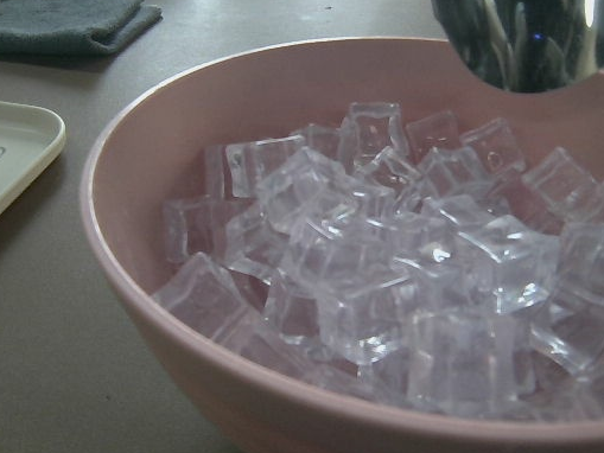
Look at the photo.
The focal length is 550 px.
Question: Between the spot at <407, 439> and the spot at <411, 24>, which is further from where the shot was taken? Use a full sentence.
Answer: For the spot at <411, 24> versus the spot at <407, 439>, the deeper object is the spot at <411, 24>.

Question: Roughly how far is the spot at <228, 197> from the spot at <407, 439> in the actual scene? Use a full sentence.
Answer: In the real scene, the spot at <228, 197> and the spot at <407, 439> are separated by 13.5 cm, point to point.

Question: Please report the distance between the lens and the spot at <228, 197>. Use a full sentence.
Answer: From the viewpoint of this photo, the spot at <228, 197> is 21.1 cm away.

